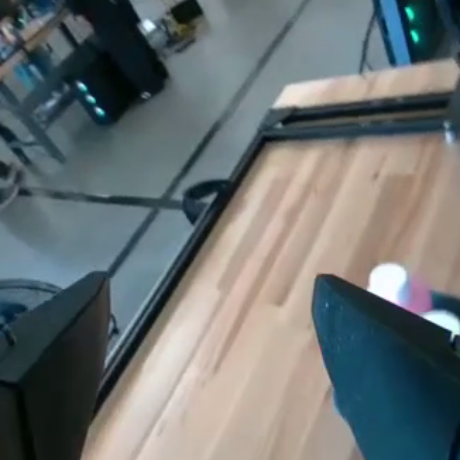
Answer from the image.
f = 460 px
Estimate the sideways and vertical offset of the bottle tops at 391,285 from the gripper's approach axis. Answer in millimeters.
The alignment correction needed for the bottle tops at 391,285 in the gripper frame is 159 millimeters to the right and 109 millimeters down.
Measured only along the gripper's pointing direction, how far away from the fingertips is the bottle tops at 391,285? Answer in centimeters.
The bottle tops at 391,285: 21.0 centimeters.
